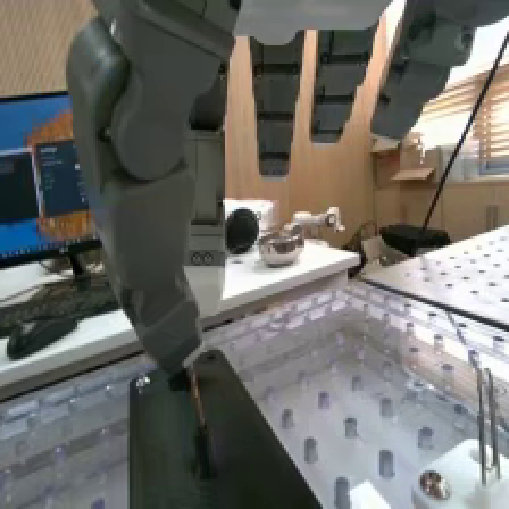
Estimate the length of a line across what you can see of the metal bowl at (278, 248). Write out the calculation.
Actual size ≈ 11.1 cm
Opposite edges: (261, 256), (303, 238)
Size in pixels = √((303 − 261)² + (256 − 238)²) = 46 px
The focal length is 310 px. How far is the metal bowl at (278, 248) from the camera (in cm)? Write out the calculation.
Distance = focal length × actual size / size in pixels = 310 × 11.1 / 46 = 74.8 cm
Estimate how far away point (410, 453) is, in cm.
14.3
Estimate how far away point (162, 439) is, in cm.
16.2
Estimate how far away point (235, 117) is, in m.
2.54
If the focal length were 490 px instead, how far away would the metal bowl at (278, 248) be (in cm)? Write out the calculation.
Distance = focal length × actual size / size in pixels = 490 × 11.1 / 46 = 118.2 cm
